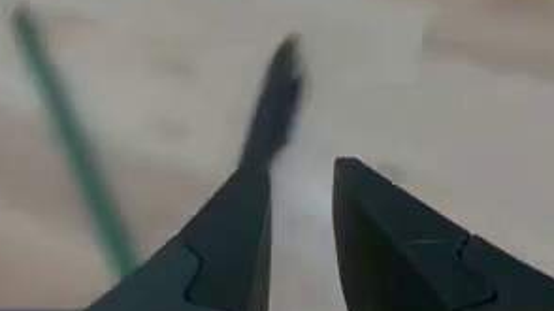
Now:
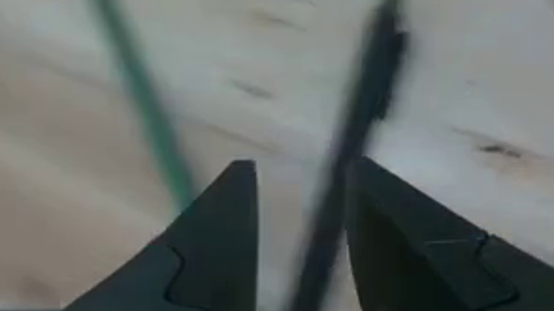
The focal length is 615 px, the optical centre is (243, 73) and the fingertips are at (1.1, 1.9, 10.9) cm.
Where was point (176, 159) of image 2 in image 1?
[101, 194]
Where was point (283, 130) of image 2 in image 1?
[195, 166]
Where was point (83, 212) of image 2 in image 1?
[18, 247]
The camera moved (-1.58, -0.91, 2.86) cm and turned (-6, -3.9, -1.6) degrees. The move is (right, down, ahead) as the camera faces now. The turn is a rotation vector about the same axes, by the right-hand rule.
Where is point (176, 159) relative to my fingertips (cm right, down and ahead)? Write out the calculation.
Match in image 1: (101, 194)
Lens distortion: small
With the camera's turn undone = (101, 194) rotated by (6, 3.9, 1.6) degrees = (144, 124)
Shift in y = 124 - 159 = -35 px
Pixels from centre = 124 - 73 = 51 px
Depth = (focal length * move down - pixels from centre * move ahead) / shift = (615 * (-0.91) - 51 * 2.86) / (-35) = (-559.65 - 145.86) / (-35) = -705.51 / (-35) = 20.2 cm
Right of the camera = (x - centre x) * depth / focal length = (176 - 243) * 20.2 / 615 = -2.2 cm
Down from the camera = (y - centre y) * depth / focal length = (159 - 73) * 20.2 / 615 = 2.8 cm
Offset = (right, down, depth) - fingertips = (-2.2, 2.8, 20.2) - (1.1, 1.9, 10.9) = (-3.3, 0.9, 9.3) cm
Between the fingers? no
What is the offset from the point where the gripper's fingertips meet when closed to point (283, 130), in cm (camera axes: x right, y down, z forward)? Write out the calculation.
Match in image 1: (195, 166)
Lens distortion: small
With the camera's turn undone = (195, 166) rotated by (6, 3.9, 1.6) degrees = (236, 100)
Shift in x = 236 - 283 = -47 px
Pixels from centre = 236 - 243 = -7 px
Depth = (focal length * move right - pixels from centre * move ahead) / shift = (615 * (-1.58) - (-7) * 2.86) / (-47) = (-971.7 - (-20.02)) / (-47) = -951.68 / (-47) = 20.2 cm
Right of the camera = (x - centre x) * depth / focal length = (283 - 243) * 20.2 / 615 = 1.3 cm
Down from the camera = (y - centre y) * depth / focal length = (130 - 73) * 20.2 / 615 = 1.9 cm
Offset = (right, down, depth) - fingertips = (1.3, 1.9, 20.2) - (1.1, 1.9, 10.9) = (0.2, 0.0, 9.3) cm
Between the fingers? no
